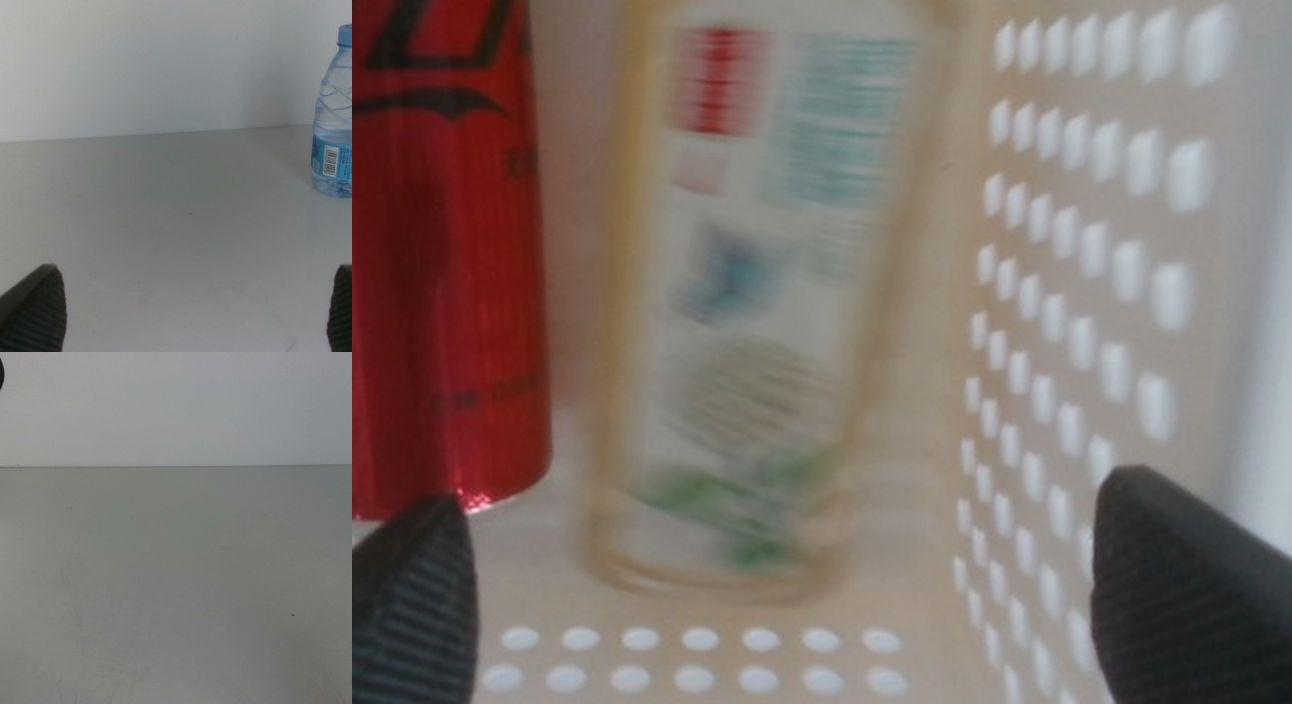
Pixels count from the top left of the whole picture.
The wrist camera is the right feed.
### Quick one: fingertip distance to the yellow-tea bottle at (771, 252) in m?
0.102 meters.

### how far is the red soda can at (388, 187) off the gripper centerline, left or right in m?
Left 0.074 meters.

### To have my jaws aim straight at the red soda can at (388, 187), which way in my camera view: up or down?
Up.

